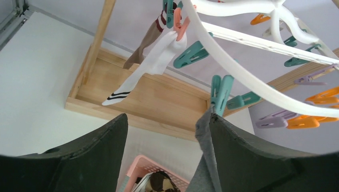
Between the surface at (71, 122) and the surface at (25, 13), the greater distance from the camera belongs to the surface at (25, 13).
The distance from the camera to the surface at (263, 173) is 63 millimetres.
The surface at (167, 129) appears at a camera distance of 593 millimetres.
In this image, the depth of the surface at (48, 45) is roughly 558 millimetres.
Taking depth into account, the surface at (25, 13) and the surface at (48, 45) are 153 millimetres apart.
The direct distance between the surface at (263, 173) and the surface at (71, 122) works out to 533 millimetres.
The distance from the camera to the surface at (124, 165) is 512 millimetres.
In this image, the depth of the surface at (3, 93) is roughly 435 millimetres.
